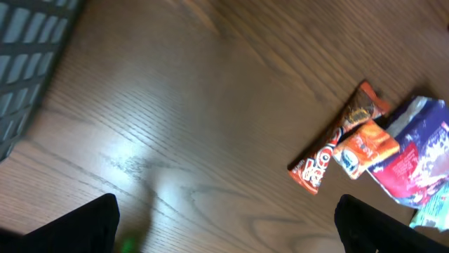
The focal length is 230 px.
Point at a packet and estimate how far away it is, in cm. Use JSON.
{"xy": [365, 107], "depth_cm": 31.7}
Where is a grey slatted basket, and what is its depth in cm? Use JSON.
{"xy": [36, 20], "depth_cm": 17.3}
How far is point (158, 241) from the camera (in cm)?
36.4
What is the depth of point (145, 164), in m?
0.325
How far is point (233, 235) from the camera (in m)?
0.380
